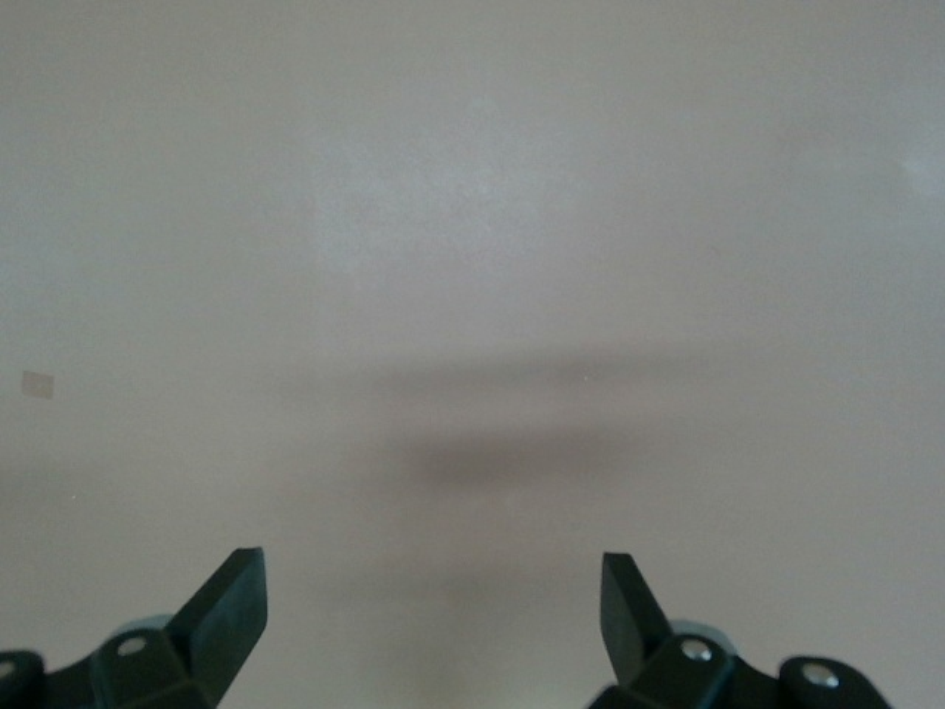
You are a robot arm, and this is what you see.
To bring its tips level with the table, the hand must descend 15 inches.
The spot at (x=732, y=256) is 0 inches above the table.
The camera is 21 inches above the table.
